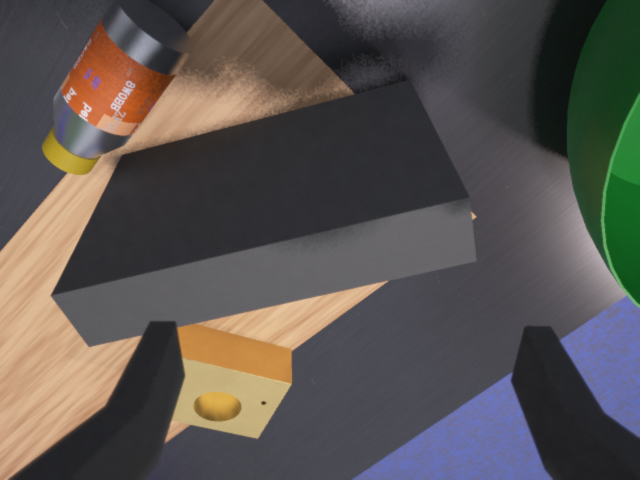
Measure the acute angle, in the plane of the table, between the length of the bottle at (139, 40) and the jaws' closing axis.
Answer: 49 deg.
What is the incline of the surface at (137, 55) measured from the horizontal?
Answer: 3 deg.
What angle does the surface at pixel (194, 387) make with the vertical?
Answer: 90 deg.
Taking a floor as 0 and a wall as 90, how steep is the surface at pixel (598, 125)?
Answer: 85 deg.
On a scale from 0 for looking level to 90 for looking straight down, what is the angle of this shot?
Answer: 53 deg.
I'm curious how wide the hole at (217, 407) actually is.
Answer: 4 cm.
